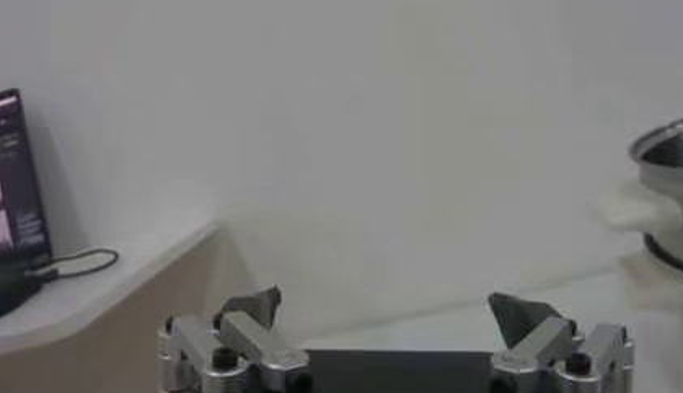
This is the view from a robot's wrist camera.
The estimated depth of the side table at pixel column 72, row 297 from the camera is 54.3 cm.
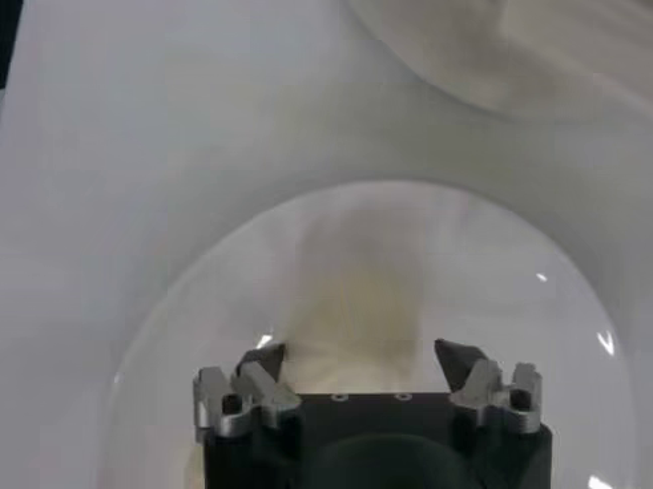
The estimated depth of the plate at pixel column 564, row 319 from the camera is 26.2 cm.
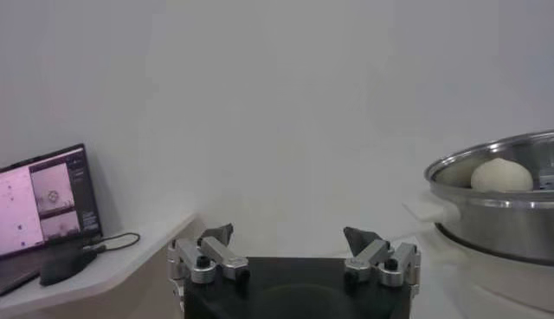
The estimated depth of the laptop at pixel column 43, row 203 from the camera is 74.7 cm.
